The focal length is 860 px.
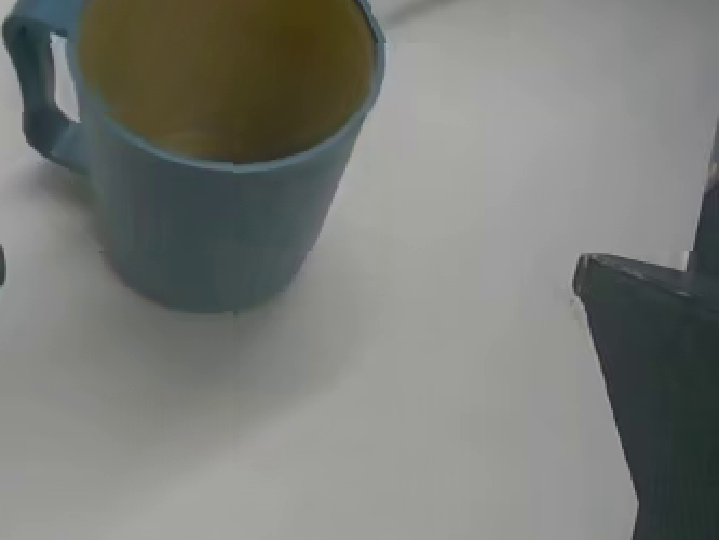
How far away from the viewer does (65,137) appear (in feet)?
0.866

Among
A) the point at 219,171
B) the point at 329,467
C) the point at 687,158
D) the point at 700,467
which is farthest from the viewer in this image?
the point at 687,158

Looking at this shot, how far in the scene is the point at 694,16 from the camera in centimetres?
37.9

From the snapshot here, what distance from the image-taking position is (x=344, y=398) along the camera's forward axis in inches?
10.71

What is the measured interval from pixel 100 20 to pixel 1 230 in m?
0.095

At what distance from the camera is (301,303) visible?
0.283m

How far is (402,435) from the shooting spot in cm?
27.0

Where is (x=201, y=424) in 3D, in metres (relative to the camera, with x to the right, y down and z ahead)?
(-0.049, 0.047, 0.260)

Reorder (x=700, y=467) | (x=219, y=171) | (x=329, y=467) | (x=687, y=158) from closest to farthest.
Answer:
(x=700, y=467) → (x=219, y=171) → (x=329, y=467) → (x=687, y=158)

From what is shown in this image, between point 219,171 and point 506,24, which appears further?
point 506,24

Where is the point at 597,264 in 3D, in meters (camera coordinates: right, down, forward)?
(0.028, -0.001, 0.106)

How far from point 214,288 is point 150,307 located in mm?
31

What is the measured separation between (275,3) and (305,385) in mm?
117

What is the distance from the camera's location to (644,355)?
3.68 inches

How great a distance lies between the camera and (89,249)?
27.7 centimetres

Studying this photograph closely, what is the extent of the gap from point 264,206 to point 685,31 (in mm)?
240

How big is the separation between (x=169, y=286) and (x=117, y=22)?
8.0 cm

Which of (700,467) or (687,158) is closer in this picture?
(700,467)

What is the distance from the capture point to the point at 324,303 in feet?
0.933

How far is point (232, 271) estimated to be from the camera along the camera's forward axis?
24.5cm

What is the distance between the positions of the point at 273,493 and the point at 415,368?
0.061 metres

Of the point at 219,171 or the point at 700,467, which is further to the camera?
the point at 219,171

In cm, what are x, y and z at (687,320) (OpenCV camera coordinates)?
(3.0, 0.5, 8.5)
